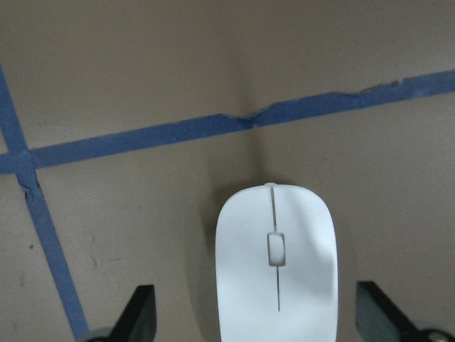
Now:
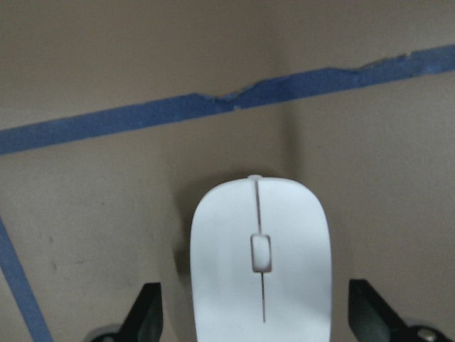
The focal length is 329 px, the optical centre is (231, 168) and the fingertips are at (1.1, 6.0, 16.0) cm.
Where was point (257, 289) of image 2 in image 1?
[273, 281]
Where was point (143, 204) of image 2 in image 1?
[174, 207]
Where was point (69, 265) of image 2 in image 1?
[107, 262]
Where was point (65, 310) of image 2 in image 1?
[102, 303]
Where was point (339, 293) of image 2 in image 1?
[345, 290]
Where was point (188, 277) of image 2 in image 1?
[211, 272]
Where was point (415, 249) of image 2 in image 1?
[412, 249]
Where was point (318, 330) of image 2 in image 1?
[326, 320]
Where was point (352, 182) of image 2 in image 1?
[355, 189]
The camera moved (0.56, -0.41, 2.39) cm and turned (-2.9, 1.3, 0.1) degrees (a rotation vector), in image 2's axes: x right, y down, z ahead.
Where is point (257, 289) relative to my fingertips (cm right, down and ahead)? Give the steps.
Match in image 1: (273, 281)
Lens distortion: small
Corrected for the turn = (273, 281) rotated by (2.9, -1.3, -0.1) degrees = (265, 262)
Parallax in y = 262 - 289 = -27 px
Pixels from centre = 262 - 168 = 94 px
Depth = (focal length × move down - pixels from centre × move ahead) / parallax = (329 × (-0.41) - 94 × 2.39) / (-27) = (-134.89 - 224.66) / (-27) = -359.55 / (-27) = 13.3 cm
Right of the camera = (x - centre x) × depth / focal length = (257 - 231) × 13.3 / 329 = 1.1 cm
Down from the camera = (y - centre y) × depth / focal length = (289 - 168) × 13.3 / 329 = 4.9 cm
Offset = (right, down, depth) - fingertips = (1.1, 4.9, 13.3) - (1.1, 6.0, 16.0) = (0.0, -1.1, -2.7) cm
Is that point where the fingertips would close? maybe
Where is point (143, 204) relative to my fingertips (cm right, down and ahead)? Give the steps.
Match in image 1: (174, 207)
Lens distortion: small
Corrected for the turn = (174, 207) rotated by (2.9, -1.3, -0.1) degrees = (167, 190)
Parallax in x = 167 - 143 = 24 px
Pixels from centre = 167 - 231 = -64 px
Depth = (focal length × move right - pixels from centre × move ahead) / parallax = (329 × 0.56 - (-64) × 2.39) / 24 = (184.24 - (-152.96)) / 24 = 337.2 / 24 = 14.0 cm
Right of the camera = (x - centre x) × depth / focal length = (143 - 231) × 14.0 / 329 = -3.7 cm
Down from the camera = (y - centre y) × depth / focal length = (204 - 168) × 14.0 / 329 = 1.5 cm
Offset = (right, down, depth) - fingertips = (-3.7, 1.5, 14.0) - (1.1, 6.0, 16.0) = (-4.8, -4.5, -2.0) cm
Is that point where the fingertips would close? no
